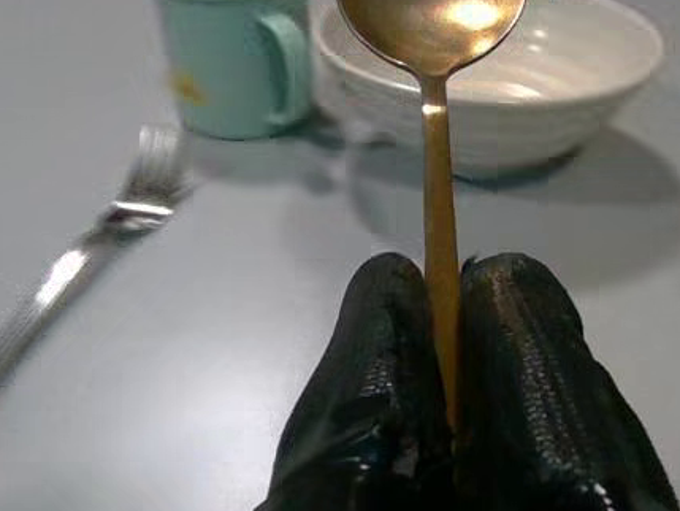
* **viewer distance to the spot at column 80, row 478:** 19.4 centimetres.
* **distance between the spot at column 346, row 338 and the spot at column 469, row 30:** 8.5 centimetres.
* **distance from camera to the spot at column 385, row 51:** 13.3 centimetres.
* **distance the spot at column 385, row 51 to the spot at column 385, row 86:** 11.3 centimetres.
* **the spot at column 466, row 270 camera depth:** 9.3 centimetres.
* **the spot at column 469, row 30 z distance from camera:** 13.2 centimetres.
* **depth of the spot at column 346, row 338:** 7.4 centimetres.
